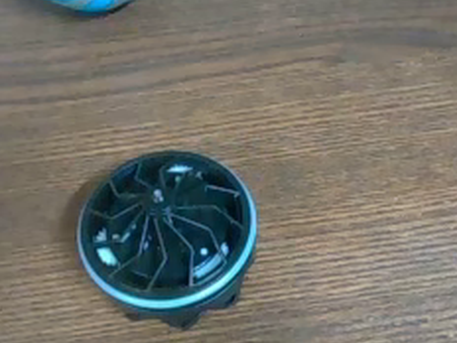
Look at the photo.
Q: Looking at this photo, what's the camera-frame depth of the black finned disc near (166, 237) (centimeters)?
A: Estimated at 18 centimeters.
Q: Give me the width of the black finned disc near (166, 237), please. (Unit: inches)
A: It's about 2 inches across.
